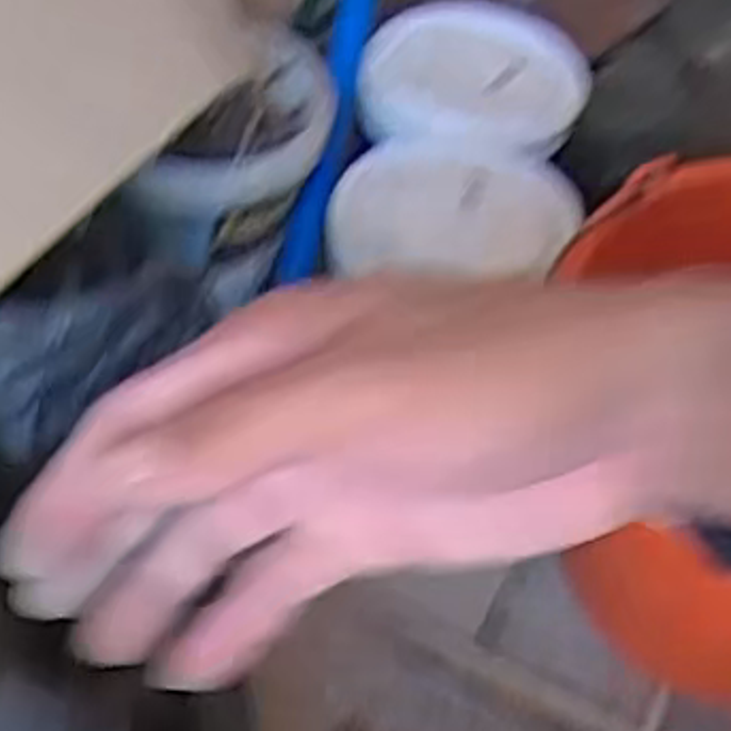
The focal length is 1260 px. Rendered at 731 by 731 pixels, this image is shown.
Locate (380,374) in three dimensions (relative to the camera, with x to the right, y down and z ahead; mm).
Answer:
(3, 2, 261)

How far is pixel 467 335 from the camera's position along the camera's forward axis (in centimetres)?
26.9

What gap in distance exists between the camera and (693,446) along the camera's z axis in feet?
0.97

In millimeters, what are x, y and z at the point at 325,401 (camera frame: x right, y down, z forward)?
(-9, 8, 261)

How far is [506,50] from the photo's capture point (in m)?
0.67

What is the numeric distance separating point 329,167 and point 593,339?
32.0 centimetres

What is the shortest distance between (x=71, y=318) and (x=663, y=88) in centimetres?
47.9

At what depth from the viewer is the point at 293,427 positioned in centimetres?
26.2

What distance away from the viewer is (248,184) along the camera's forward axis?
561mm

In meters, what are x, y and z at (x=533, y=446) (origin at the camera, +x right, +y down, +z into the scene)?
(0.035, 0.018, 0.270)

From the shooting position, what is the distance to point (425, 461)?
26.7 cm

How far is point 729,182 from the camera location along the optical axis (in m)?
0.58

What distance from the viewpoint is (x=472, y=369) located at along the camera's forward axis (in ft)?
0.87

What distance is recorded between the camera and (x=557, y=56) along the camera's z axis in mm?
672

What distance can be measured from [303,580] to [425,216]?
0.951 feet
